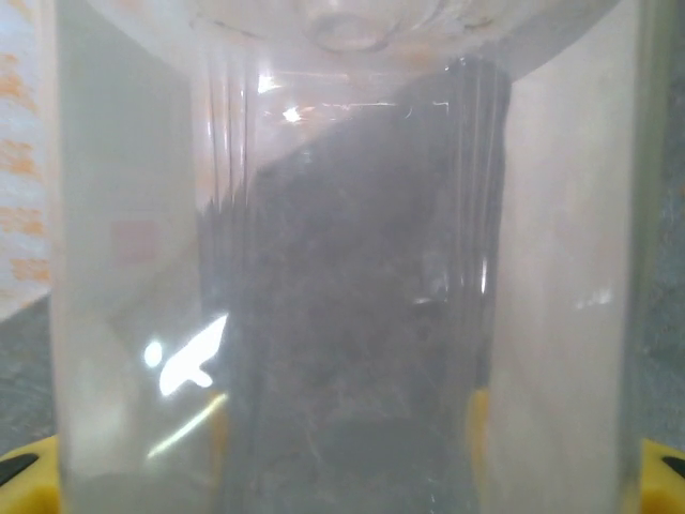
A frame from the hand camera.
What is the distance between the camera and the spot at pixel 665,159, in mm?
282 millimetres

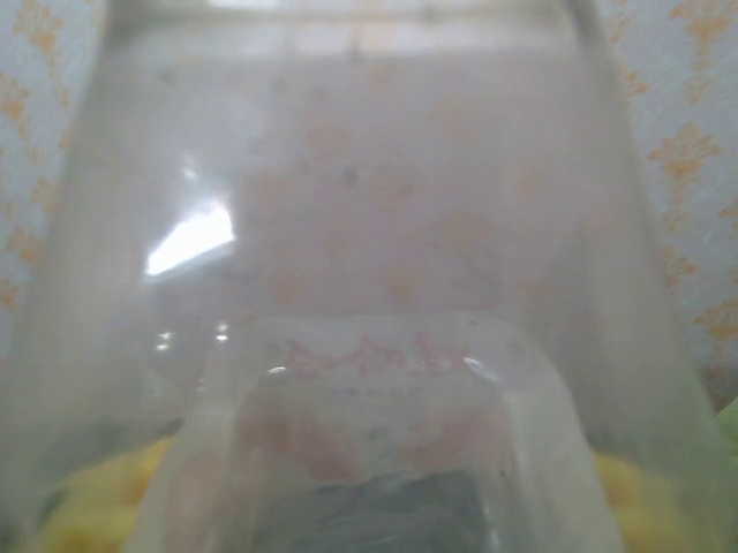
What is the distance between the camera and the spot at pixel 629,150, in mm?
430 millimetres

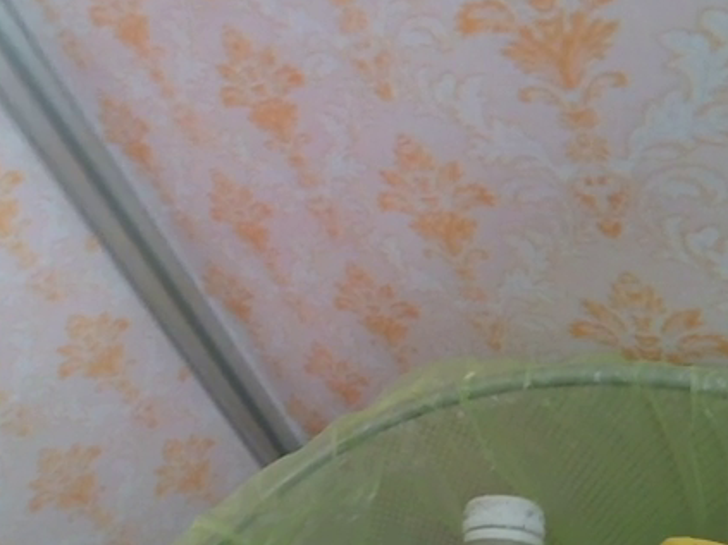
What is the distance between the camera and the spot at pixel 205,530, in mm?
247 millimetres

